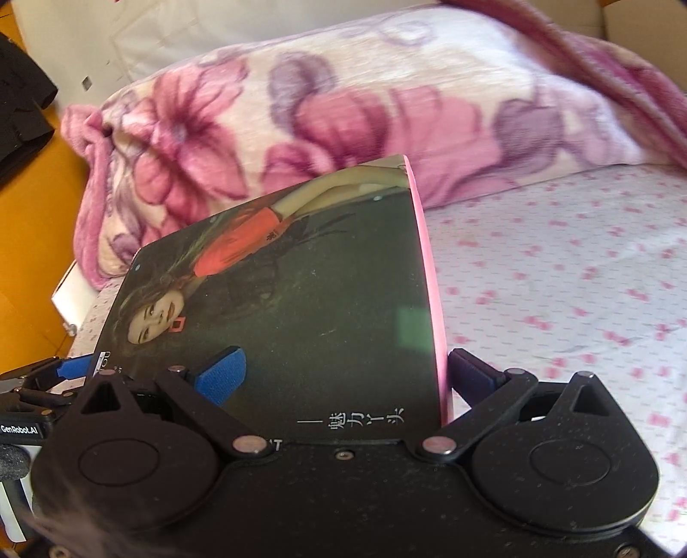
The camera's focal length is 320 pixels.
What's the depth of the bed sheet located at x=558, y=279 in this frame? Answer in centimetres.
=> 33.4 centimetres
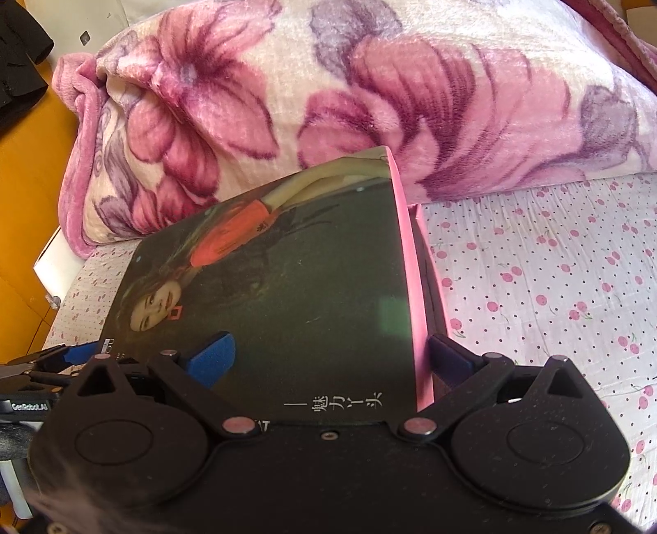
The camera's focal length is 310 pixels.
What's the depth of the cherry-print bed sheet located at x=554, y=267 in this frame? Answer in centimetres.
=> 28.2 centimetres
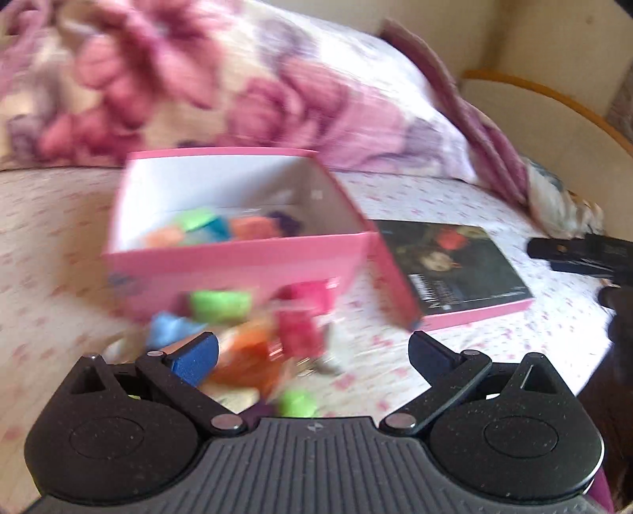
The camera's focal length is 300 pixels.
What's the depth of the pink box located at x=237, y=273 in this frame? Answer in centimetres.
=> 28.9 centimetres
